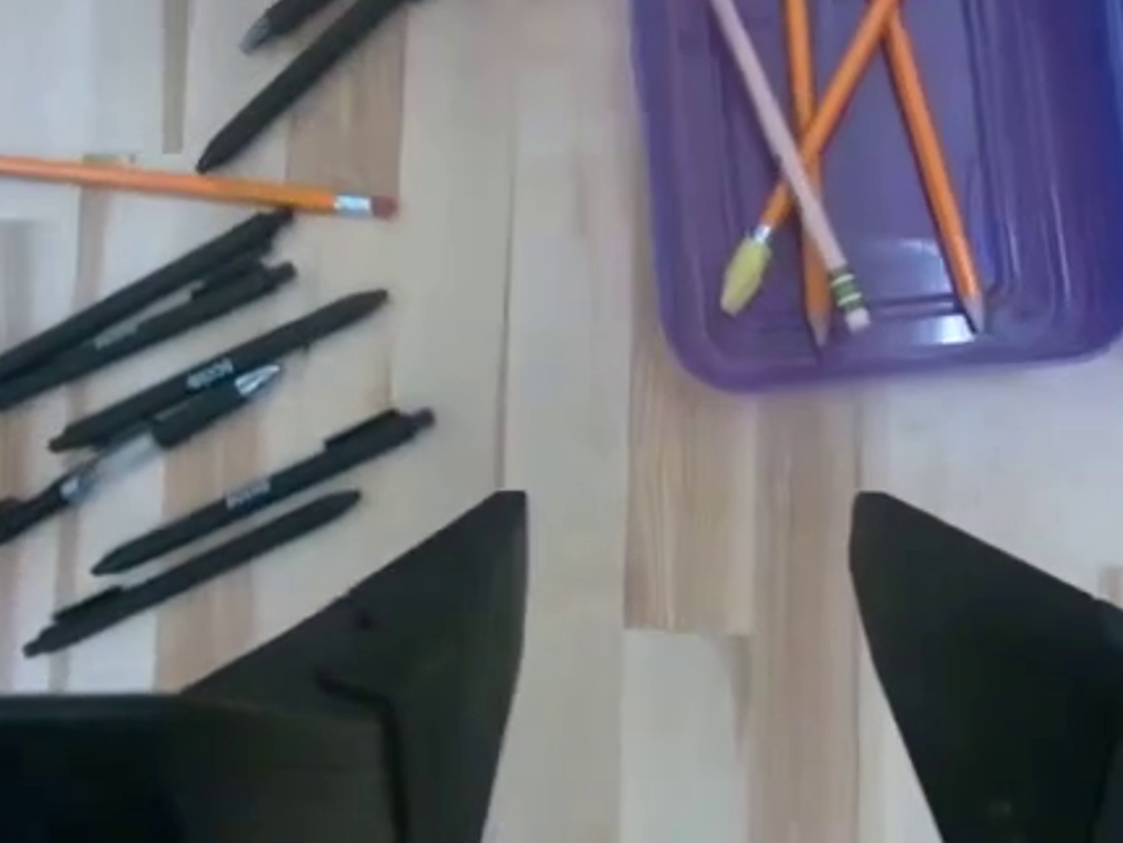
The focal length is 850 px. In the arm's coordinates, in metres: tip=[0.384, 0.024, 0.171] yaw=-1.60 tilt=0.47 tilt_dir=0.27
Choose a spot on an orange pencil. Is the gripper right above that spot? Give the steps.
Orange pencil: pixel (71, 173)
Where the gripper would land: (721, 479)
Offset right in the image: about -0.253 m
Offset up in the image: about 0.118 m
Image right, in the arm's axes = (cos(yaw), sin(yaw)) = (cos(-1.60), sin(-1.60)) = (-0.029, -1.000)
Image up, in the arm's axes = (-sin(yaw), cos(yaw)) = (1.000, -0.029)
Move = offset right * image right + offset up * image up = -0.253 * (-0.029, -1.000) + 0.118 * (1.000, -0.029) = (0.125, 0.250) m
Target = tip + move = (0.384, 0.024) + (0.125, 0.250) = (0.509, 0.274) m
Length of the move = sqrt(0.125^2 + 0.250^2) = 0.280 m
Lined up (within 0.02 m)? 0.280 >= 0.02, so no
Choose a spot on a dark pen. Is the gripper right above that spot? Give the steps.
Dark pen: pixel (14, 515)
Where the gripper would land: (721, 479)
Offset right in the image: about -0.269 m
Offset up in the image: about -0.016 m
Image right, in the arm's axes = (cos(yaw), sin(yaw)) = (cos(-1.60), sin(-1.60)) = (-0.029, -1.000)
Image up, in the arm's axes = (-sin(yaw), cos(yaw)) = (1.000, -0.029)
Move = offset right * image right + offset up * image up = -0.269 * (-0.029, -1.000) + (-0.016) * (1.000, -0.029) = (-0.008, 0.269) m
Target = tip + move = (0.384, 0.024) + (-0.008, 0.269) = (0.376, 0.293) m
Length of the move = sqrt((-0.008)^2 + 0.269^2) = 0.269 m
Lined up (within 0.02 m)? 0.269 >= 0.02, so no
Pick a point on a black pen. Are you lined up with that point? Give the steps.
Black pen: pixel (118, 604)
Where the gripper would land: (721, 479)
Offset right in the image: about -0.224 m
Offset up in the image: about -0.049 m
Image right, in the arm's axes = (cos(yaw), sin(yaw)) = (cos(-1.60), sin(-1.60)) = (-0.029, -1.000)
Image up, in the arm's axes = (-sin(yaw), cos(yaw)) = (1.000, -0.029)
Move = offset right * image right + offset up * image up = -0.224 * (-0.029, -1.000) + (-0.049) * (1.000, -0.029) = (-0.043, 0.225) m
Target = tip + move = (0.384, 0.024) + (-0.043, 0.225) = (0.341, 0.249) m
Length of the move = sqrt((-0.043)^2 + 0.225^2) = 0.229 m
Lined up (within 0.02 m)? 0.229 >= 0.02, so no
